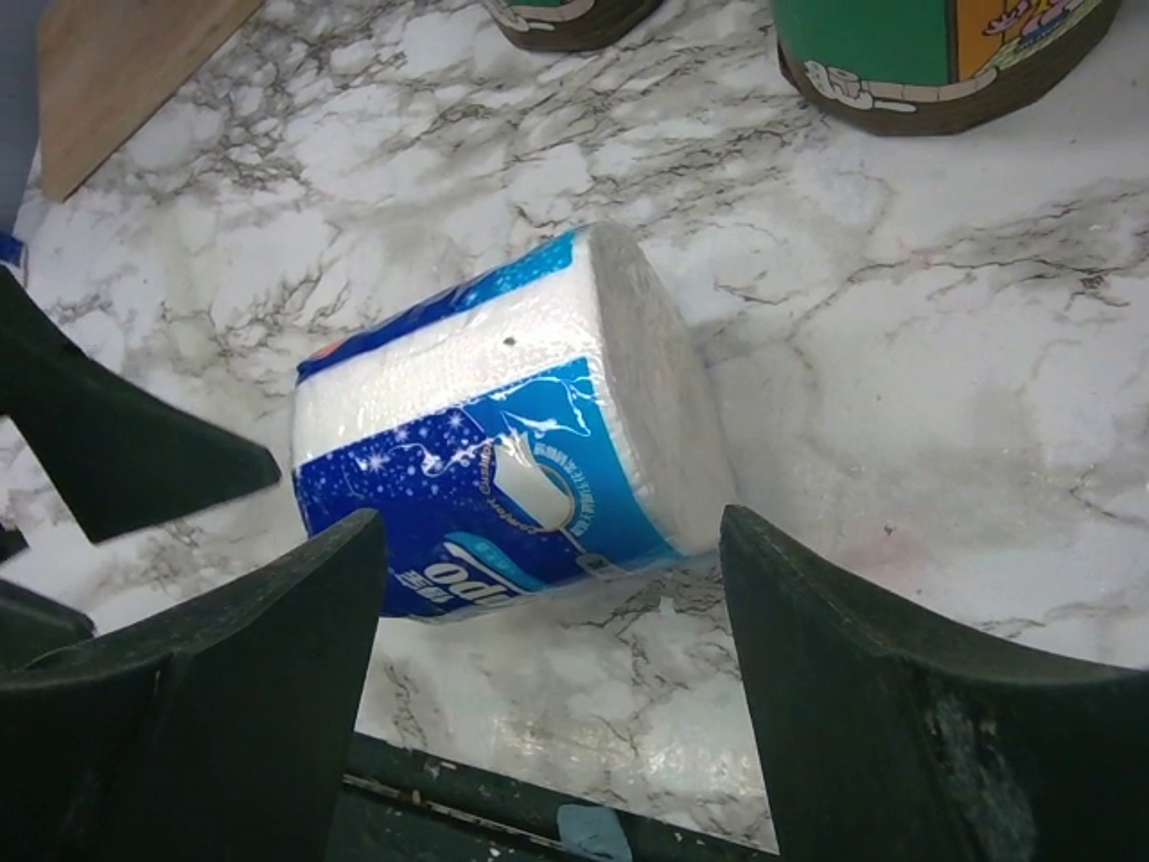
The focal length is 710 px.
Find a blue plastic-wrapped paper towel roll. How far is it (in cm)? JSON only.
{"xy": [525, 422], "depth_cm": 17.6}
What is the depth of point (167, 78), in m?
0.505
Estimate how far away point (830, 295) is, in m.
0.254
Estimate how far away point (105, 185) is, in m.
0.532
